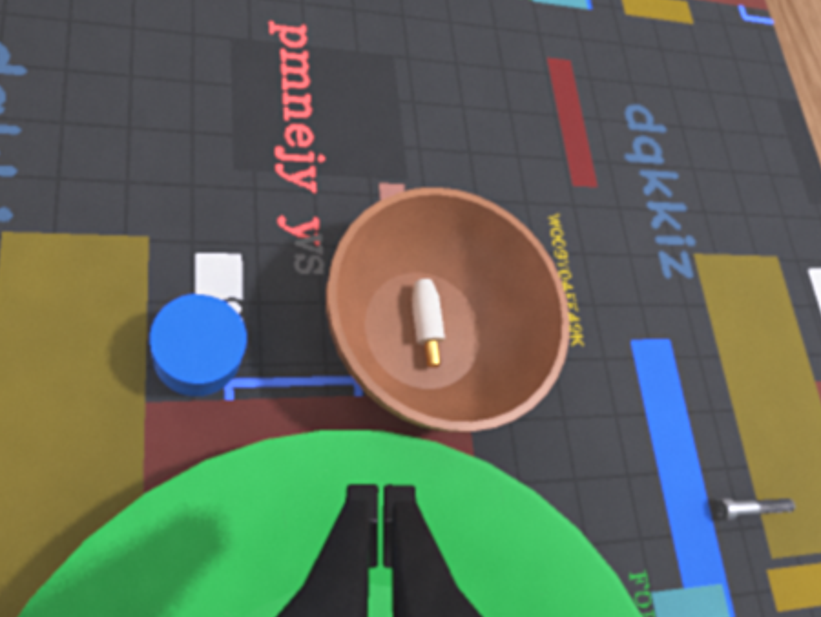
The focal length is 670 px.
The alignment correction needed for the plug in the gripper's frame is 0.7 in to the right and 0.7 in up.
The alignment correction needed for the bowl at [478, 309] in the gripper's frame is 1.7 in to the right and 0.7 in up.
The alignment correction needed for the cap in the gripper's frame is 2.6 in to the left and 0.9 in up.
